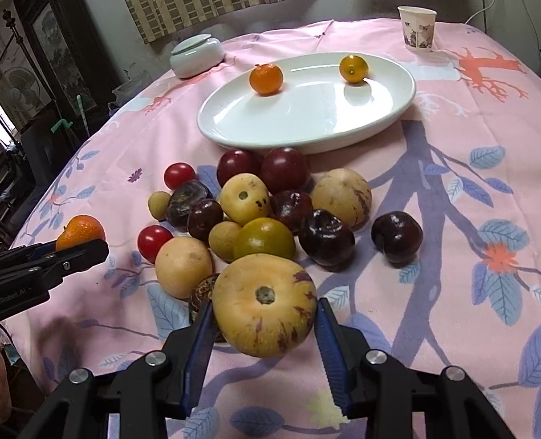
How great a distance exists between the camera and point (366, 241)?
0.576ft

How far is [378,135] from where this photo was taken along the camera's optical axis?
238 millimetres

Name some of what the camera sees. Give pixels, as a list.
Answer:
- standing fan (18, 84)
- dark wooden cabinet (47, 35)

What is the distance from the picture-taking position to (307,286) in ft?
0.363

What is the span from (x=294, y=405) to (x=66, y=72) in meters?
2.039

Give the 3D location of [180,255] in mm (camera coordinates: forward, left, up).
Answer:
(175, 60, -23)

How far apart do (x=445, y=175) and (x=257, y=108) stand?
0.242 metres

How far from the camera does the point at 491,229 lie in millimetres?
145

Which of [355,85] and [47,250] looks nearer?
[47,250]

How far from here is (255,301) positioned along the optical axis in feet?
0.344

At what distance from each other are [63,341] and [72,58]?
1.785m

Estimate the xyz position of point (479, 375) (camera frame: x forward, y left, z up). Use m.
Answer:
(0.094, -0.111, -0.079)

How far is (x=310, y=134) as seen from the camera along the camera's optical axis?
26.5 centimetres

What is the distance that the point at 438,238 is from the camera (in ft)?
0.519

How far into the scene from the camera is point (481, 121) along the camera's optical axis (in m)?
0.214

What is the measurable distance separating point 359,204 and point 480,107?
0.229 m

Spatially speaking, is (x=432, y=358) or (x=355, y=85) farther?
(x=355, y=85)

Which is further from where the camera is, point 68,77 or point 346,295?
point 68,77
